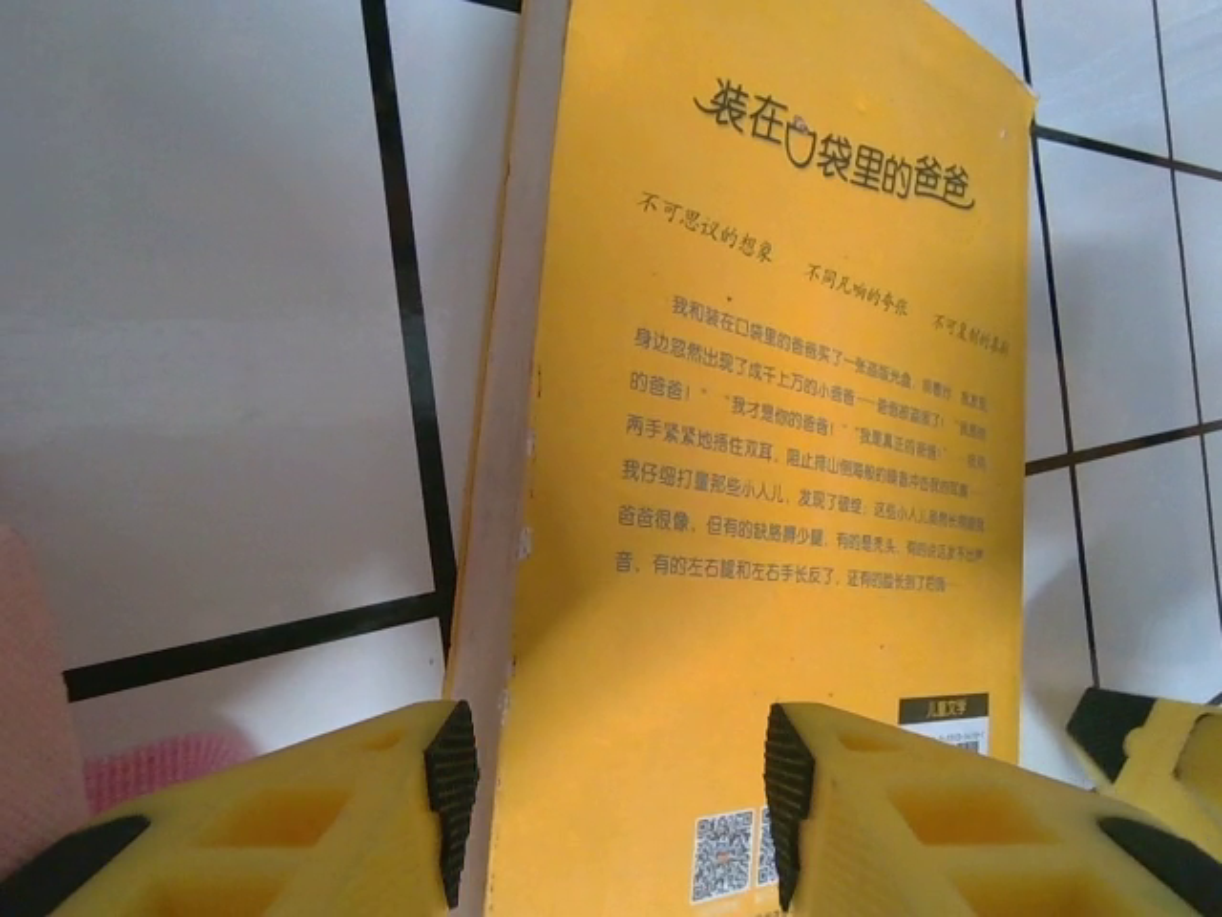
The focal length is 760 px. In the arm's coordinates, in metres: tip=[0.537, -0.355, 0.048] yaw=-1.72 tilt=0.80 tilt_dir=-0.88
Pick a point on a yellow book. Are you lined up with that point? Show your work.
Yellow book: pixel (762, 478)
Where the gripper would land if lowered vertically: (549, 712)
Error right in the picture ≈ 0.043 m
Error up in the picture ≈ 0.036 m
Picture right, in the arm's axes = (cos(yaw), sin(yaw)) = (cos(-1.72), sin(-1.72)) = (-0.149, -0.989)
Picture up, in the arm's axes = (-sin(yaw), cos(yaw)) = (0.989, -0.149)
Move = error right × picture right + error up × picture up = 0.043 × (-0.149, -0.989) + 0.036 × (0.989, -0.149) = (0.029, -0.048) m
Goal = tip + move = (0.537, -0.355) + (0.029, -0.048) = (0.566, -0.403) m
Length of the move = √(0.029² + (-0.048)²) = 0.056 m
Lined up (within 0.02 m)? 0.056 ≥ 0.02, so no
